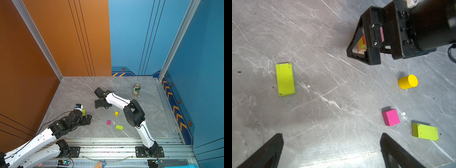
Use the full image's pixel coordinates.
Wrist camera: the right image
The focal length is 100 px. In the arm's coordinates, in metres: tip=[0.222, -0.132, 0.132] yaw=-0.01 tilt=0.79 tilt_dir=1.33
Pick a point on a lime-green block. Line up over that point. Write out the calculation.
Lime-green block: at (285, 79)
Going straight down, the gripper lands at: (316, 126)
Offset right in the picture: about -0.068 m
Offset up in the picture: about 0.084 m
Picture right, in the arm's axes = (cos(yaw), sin(yaw)) = (cos(-0.01), sin(-0.01)) = (1.000, -0.010)
Picture up, in the arm's axes = (-sin(yaw), cos(yaw)) = (0.010, 1.000)
Move = offset right * picture right + offset up * picture up = -0.068 * (1.000, -0.010) + 0.084 * (0.010, 1.000) = (-0.067, 0.085) m
Target = tip + move = (0.222, -0.132) + (-0.067, 0.085) = (0.155, -0.047) m
Distance to move = sqrt((-0.067)^2 + 0.085^2) = 0.108 m
Lined up before moving (within 0.02 m)? 0.108 >= 0.02, so no
